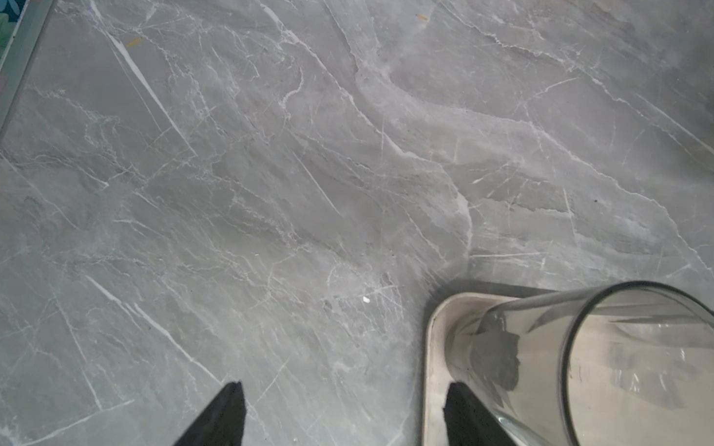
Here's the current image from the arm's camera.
### I want to know how far the spot at (705, 350) is from the camera. Answer in a sentence.
It's roughly 5.5 inches from the lens.

### I'd like the distance from the camera to the spot at (236, 176). Answer in a sentence.
I'd say 10.5 inches.

### Could you check which is nearer to the camera, the spot at (38, 2) or the spot at (295, 374)? Answer in a sentence.
The nearer one is the spot at (295, 374).

### For this image, determine the depth of the spot at (348, 432). Tell me briefly.
Depth: 9.4 inches.

